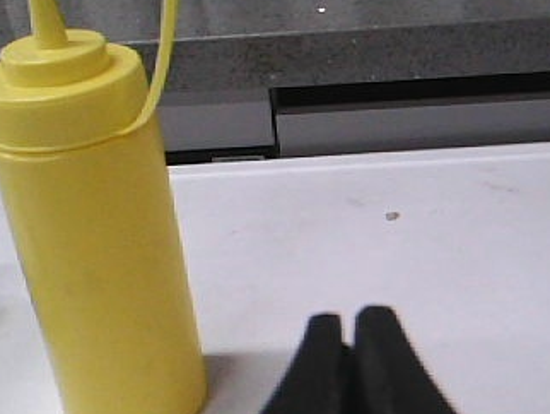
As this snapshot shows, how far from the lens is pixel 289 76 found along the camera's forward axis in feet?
1.891

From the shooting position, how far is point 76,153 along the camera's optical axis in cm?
30.7

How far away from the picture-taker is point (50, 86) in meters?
0.305

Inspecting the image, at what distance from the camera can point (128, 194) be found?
12.63 inches

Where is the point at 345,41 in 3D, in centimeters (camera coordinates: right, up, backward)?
(4.8, 11.1, -56.0)

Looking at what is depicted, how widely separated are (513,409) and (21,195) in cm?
22.2

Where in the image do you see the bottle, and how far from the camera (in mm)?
[91,250], 326 mm

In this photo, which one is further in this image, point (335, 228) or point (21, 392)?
point (335, 228)

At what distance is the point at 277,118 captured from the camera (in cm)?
61.6

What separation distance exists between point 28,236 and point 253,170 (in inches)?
11.41

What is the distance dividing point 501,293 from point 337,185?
0.161m

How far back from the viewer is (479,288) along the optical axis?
0.446 meters

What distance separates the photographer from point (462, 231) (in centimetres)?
49.8

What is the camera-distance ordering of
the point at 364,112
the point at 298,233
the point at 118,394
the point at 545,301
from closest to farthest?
the point at 118,394 → the point at 545,301 → the point at 298,233 → the point at 364,112

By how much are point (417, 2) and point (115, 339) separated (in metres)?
0.359

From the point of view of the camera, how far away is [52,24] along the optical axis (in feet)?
1.021

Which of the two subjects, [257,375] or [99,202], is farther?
[257,375]

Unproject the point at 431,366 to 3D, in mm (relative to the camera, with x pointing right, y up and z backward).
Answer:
(74, -75, -399)
